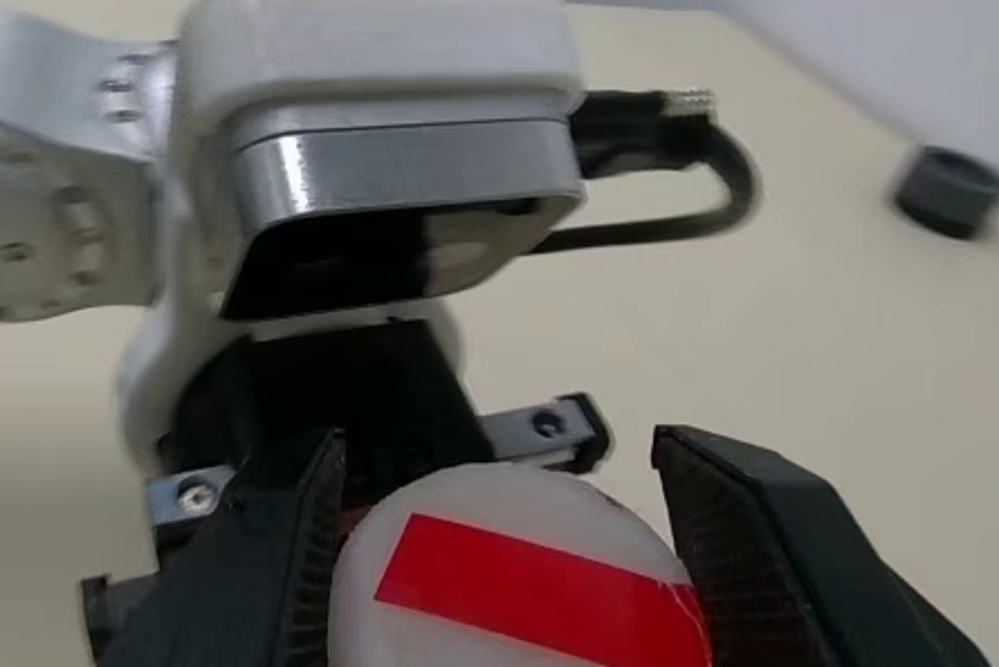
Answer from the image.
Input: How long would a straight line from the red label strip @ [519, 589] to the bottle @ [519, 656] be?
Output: about 0.7 cm
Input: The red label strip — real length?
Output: about 3.1 cm
